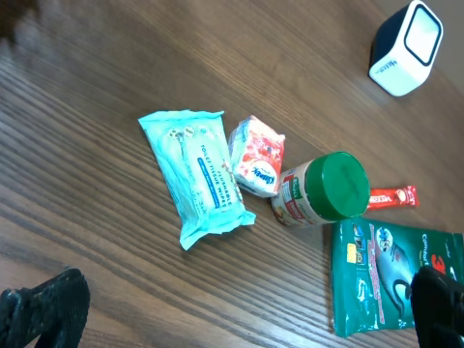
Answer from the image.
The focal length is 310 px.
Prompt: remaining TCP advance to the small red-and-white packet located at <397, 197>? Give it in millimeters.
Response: Still 328 millimeters.

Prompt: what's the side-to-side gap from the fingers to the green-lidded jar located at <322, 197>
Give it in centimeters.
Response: Close to 6.5 centimeters right.

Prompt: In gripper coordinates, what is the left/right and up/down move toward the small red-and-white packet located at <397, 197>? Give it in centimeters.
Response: It's 21.6 centimeters right and 16.0 centimeters down.

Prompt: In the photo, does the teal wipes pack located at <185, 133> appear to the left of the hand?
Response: Yes.

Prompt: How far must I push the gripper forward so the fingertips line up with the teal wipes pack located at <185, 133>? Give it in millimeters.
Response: I'd say 201 millimeters.

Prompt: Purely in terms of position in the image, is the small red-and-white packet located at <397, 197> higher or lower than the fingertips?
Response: In the image, the small red-and-white packet located at <397, 197> appears higher than the fingertips.

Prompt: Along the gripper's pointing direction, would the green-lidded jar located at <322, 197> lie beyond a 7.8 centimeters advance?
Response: Yes.

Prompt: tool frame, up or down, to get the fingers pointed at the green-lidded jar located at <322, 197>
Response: Go down.

